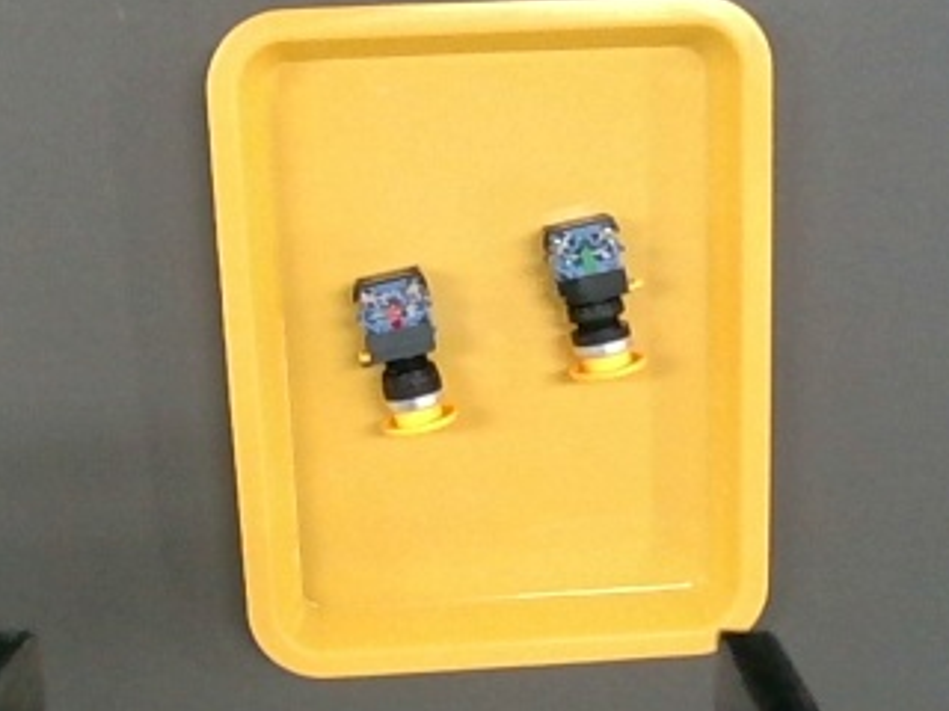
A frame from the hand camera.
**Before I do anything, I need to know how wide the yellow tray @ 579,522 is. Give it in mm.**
It's about 264 mm across.

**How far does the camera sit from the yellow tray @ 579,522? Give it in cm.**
Roughly 60.1 cm from the viewpoint.

